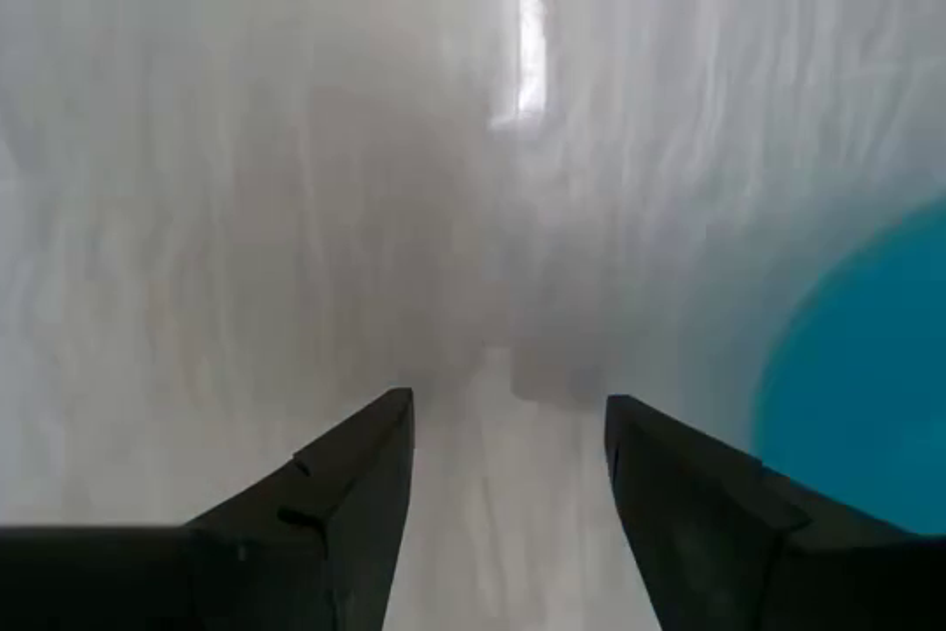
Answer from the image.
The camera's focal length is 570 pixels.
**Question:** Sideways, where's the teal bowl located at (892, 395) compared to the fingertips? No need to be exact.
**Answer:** Right by 8 centimeters.

